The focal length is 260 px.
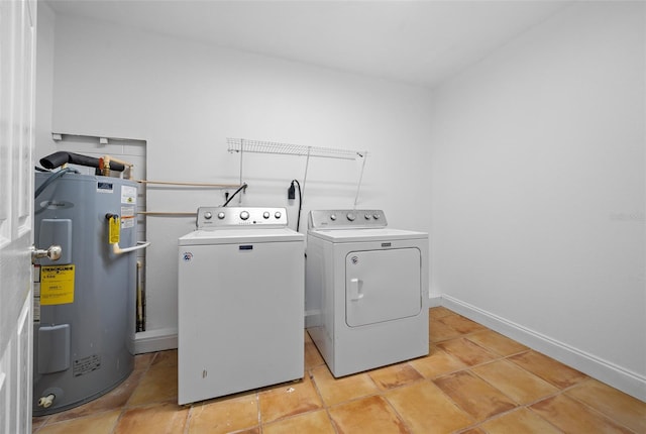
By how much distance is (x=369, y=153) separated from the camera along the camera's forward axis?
2617 millimetres

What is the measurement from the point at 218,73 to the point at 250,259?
1699mm

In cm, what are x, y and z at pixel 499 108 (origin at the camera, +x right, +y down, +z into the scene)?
(150, -93, 218)

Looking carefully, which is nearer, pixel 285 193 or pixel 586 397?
pixel 586 397

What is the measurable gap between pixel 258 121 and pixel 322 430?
2200 millimetres

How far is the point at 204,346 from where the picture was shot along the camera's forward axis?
4.48 feet

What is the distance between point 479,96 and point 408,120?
67cm

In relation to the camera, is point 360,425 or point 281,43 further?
point 281,43

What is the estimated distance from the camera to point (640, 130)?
4.70 feet

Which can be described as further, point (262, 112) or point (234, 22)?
point (262, 112)

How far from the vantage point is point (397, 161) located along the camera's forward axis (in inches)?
107

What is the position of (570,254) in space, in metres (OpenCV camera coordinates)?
(1.67, 0.26, 1.73)

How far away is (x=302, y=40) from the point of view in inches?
82.9

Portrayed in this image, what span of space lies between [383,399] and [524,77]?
8.22 ft

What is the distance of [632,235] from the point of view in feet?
4.81

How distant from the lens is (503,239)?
84.6 inches

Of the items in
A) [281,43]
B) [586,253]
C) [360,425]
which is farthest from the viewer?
[281,43]

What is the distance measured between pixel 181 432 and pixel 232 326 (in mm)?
503

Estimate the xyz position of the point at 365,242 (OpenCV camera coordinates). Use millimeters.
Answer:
(279, 167, 1662)

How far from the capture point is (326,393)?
149 centimetres

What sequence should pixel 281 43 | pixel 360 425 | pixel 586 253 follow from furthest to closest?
pixel 281 43 > pixel 586 253 > pixel 360 425

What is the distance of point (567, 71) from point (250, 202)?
8.18 feet

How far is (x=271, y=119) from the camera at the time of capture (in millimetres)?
2281
